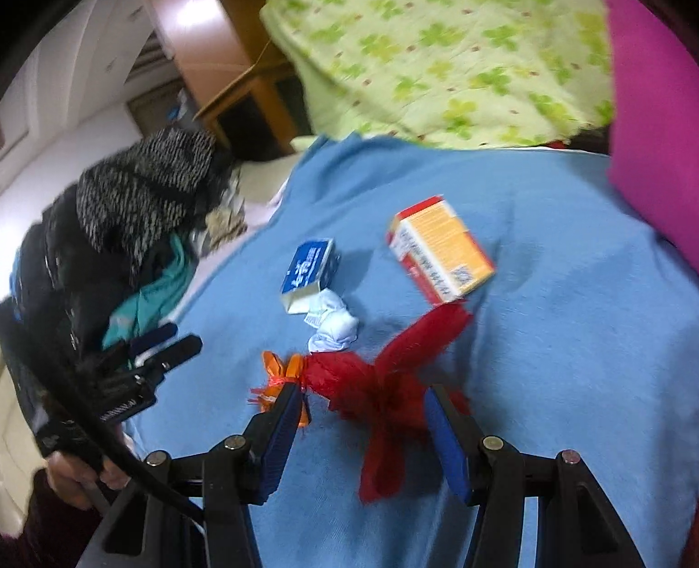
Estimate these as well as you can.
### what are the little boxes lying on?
they're lying on a blue cloth that looks like a bed sheet.

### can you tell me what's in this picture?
a black gripper reaches over a blue sheet with a red fabric bundle, a small orange bundle, a white bundle and two small boxes, while a hand holds another black gripper at the left.

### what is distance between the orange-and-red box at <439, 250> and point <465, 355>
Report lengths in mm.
80 millimetres

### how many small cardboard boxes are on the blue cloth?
there are two small boxes on the cloth.

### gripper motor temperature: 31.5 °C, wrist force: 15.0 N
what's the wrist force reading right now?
the wrist force is 15.0 N.

